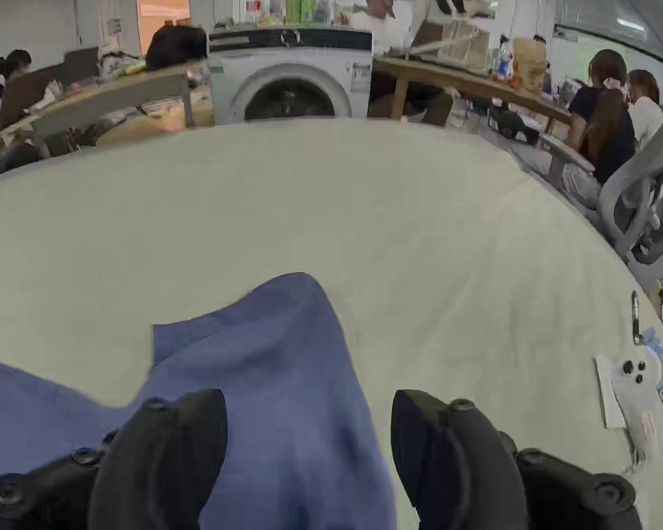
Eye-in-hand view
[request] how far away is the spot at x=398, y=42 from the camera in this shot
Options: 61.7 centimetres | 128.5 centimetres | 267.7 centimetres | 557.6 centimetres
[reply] 128.5 centimetres
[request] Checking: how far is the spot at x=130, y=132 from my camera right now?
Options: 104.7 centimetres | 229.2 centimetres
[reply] 104.7 centimetres
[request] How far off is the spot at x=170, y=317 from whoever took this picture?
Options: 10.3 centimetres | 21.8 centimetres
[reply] 21.8 centimetres
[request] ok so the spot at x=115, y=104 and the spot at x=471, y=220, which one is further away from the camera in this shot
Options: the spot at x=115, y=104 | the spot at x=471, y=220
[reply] the spot at x=115, y=104
